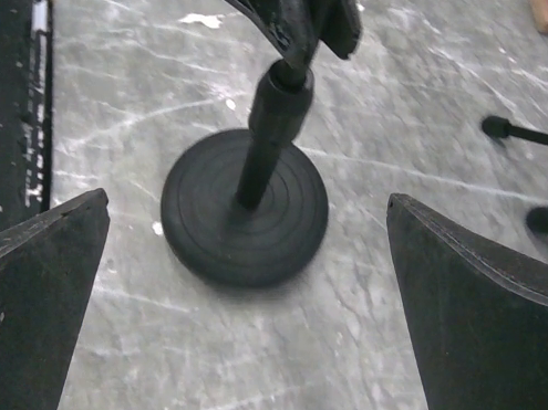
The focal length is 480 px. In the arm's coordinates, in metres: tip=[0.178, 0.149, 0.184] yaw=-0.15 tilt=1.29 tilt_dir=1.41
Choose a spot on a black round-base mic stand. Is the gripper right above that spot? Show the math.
Black round-base mic stand: at (245, 200)
Going straight down, the gripper lands at: (249, 285)
Offset right in the picture ~ -0.004 m
Offset up in the picture ~ 0.051 m
Picture right, in the arm's axes = (cos(yaw), sin(yaw)) = (cos(-0.15), sin(-0.15)) = (0.989, -0.149)
Picture up, in the arm's axes = (-sin(yaw), cos(yaw)) = (0.149, 0.989)
Move = offset right * picture right + offset up * picture up = -0.004 * (0.989, -0.149) + 0.051 * (0.149, 0.989) = (0.004, 0.051) m
Goal = tip + move = (0.178, 0.149) + (0.004, 0.051) = (0.182, 0.200) m
Length of the move = sqrt(0.004**2 + 0.051**2) = 0.051 m
Lined up (within 0.02 m)? 0.051 >= 0.02, so no
